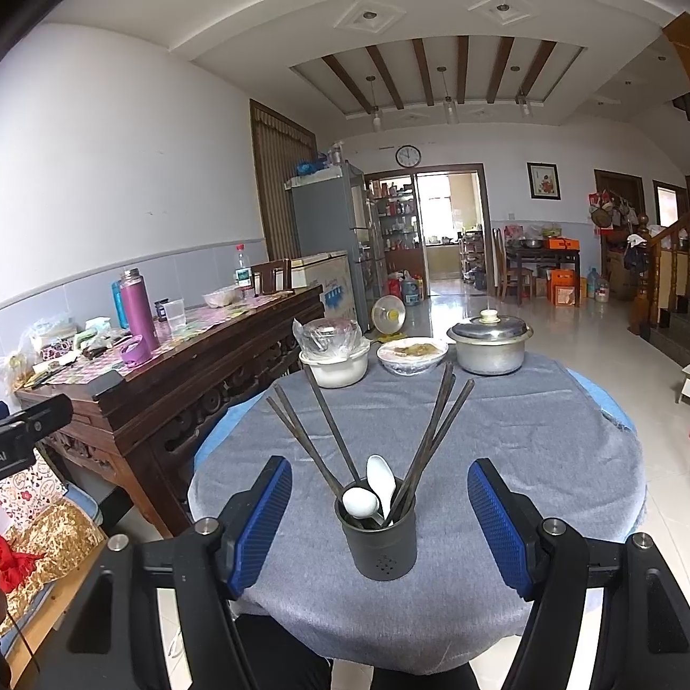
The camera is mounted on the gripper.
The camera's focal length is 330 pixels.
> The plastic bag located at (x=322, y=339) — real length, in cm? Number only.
16.3
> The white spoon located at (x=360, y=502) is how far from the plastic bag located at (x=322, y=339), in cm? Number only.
53.4
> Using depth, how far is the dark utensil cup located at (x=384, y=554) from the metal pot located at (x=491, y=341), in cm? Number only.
55.5
